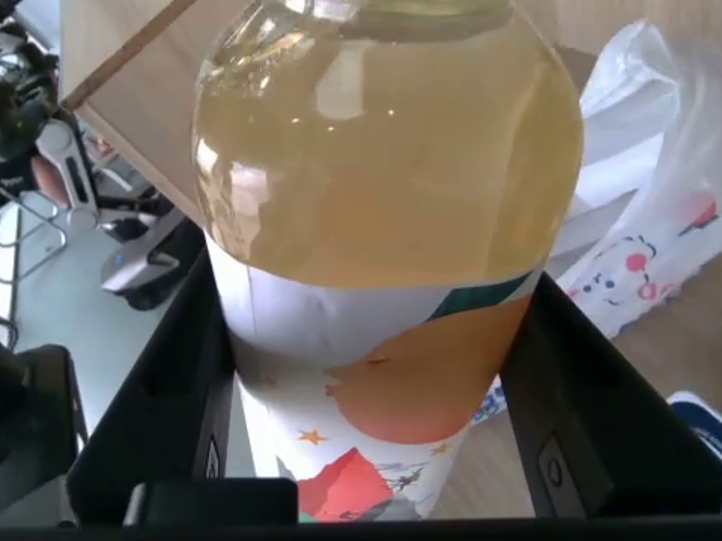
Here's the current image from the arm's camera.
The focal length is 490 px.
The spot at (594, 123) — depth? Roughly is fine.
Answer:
Roughly 35 cm.
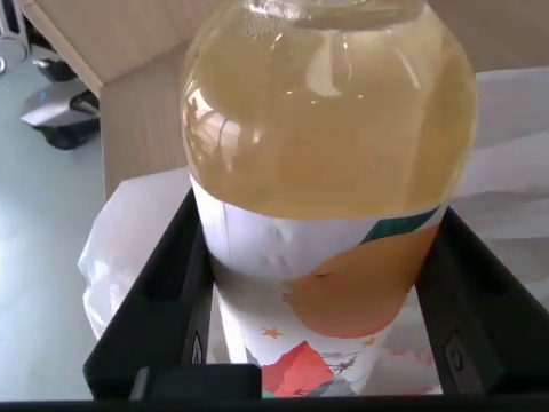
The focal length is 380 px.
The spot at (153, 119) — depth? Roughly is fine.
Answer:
Roughly 37 cm.
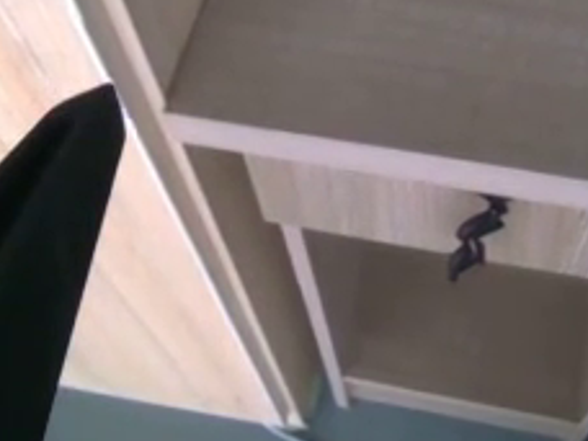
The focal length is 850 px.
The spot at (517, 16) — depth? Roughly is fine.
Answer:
Roughly 41 cm.
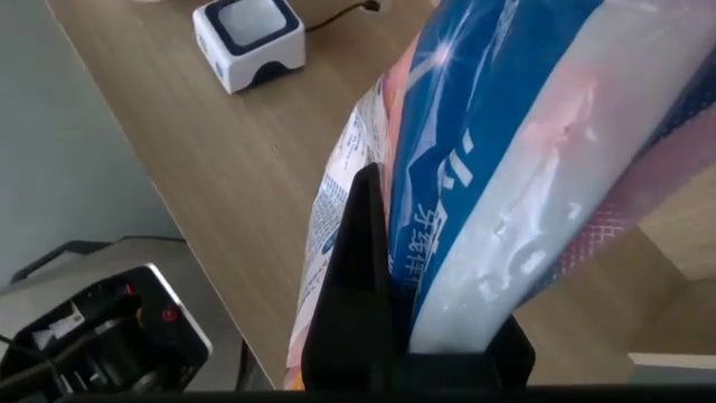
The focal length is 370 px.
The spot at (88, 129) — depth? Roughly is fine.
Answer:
Roughly 109 cm.
